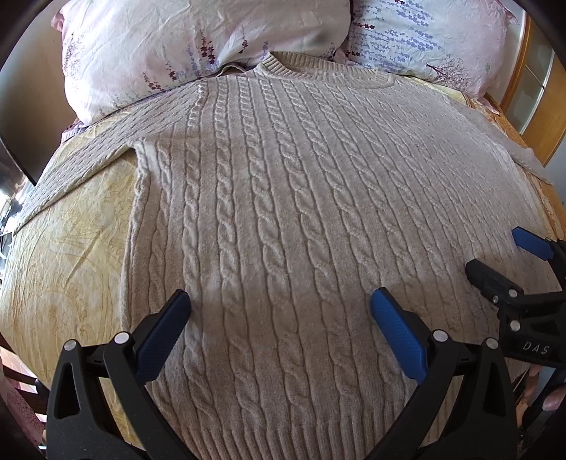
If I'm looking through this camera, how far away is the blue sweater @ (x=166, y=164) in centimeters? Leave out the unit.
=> No blue sweater in view.
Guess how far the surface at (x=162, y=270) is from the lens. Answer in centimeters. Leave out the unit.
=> 11.5
